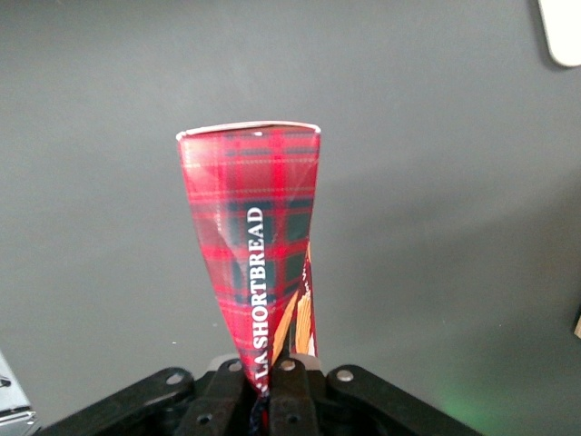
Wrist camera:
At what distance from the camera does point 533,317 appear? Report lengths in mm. Approx. 591 mm.
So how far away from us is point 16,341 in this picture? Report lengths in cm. Approx. 62.4 cm.
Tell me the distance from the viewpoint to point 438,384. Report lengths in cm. Approx. 62.7 cm.
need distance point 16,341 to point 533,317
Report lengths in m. Approx. 0.900 m.
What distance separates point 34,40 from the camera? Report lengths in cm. Approx. 50.4 cm.
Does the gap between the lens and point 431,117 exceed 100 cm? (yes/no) No.
